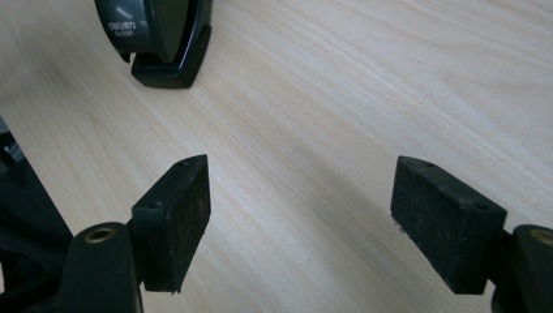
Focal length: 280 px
**Question:** How far into the scene is pixel (218, 180), counting from the camera? Measure in cm.
**Answer:** It's roughly 18.5 centimeters from the lens.

**Question:** Judge whether pixel (356, 69) lies more than 30 centimeters away from the camera. Write 1 for yes and 0 for no.
**Answer:** 0

**Question:** Let me know the depth of pixel (478, 31). Measure in cm.
**Answer:** Somewhere near 15.8 centimeters.

**Question:** Along the viewing direction, how far away is pixel (549, 103)? Measure in cm.
**Answer:** Depth: 14.1 centimeters.

**Question:** I'd like to know which is nearer the camera: pixel (202, 167) or pixel (224, 136).
**Answer:** Pixel (202, 167) is nearer the lens.

**Question:** What depth would a depth sensor at the camera report for pixel (155, 50)? Measure in cm.
**Answer:** Estimated at 17.2 centimeters.

